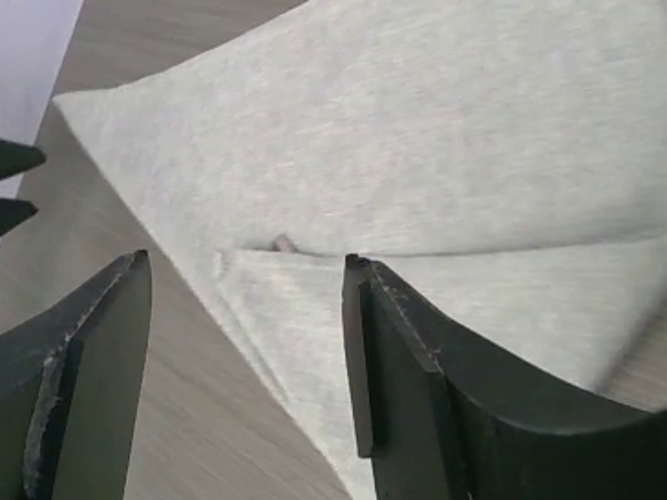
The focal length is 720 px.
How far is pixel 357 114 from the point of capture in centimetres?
42.5

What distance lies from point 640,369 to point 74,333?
27.7cm

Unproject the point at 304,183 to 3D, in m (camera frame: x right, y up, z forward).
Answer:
(-0.019, 0.042, 0.442)

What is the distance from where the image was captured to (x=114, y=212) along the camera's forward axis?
55.7 cm

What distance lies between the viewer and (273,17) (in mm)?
484

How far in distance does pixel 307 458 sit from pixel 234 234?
15.0 cm

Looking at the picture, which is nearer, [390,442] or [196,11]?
[390,442]

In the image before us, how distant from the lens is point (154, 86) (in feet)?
1.802

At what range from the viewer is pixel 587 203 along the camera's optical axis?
337 millimetres

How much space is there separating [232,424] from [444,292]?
166mm

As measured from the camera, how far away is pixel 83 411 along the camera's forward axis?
0.097 m

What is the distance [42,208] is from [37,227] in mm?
17

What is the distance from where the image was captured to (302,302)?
427mm

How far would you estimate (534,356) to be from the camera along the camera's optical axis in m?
0.332

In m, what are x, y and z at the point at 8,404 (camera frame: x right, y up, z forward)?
(-0.033, -0.016, 0.071)

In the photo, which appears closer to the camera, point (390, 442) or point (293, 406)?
point (390, 442)

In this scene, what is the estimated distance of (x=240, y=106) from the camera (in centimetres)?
48.7

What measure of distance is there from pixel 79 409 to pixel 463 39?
0.341 m

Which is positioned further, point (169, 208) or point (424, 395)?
point (169, 208)

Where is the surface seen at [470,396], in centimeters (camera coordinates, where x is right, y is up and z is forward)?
(1.4, -1.6, 8.0)

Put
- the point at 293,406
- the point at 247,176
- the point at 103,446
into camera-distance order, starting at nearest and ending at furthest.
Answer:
the point at 103,446 → the point at 293,406 → the point at 247,176

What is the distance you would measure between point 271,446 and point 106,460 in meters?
0.326

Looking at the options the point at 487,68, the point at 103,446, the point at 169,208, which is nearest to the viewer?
the point at 103,446
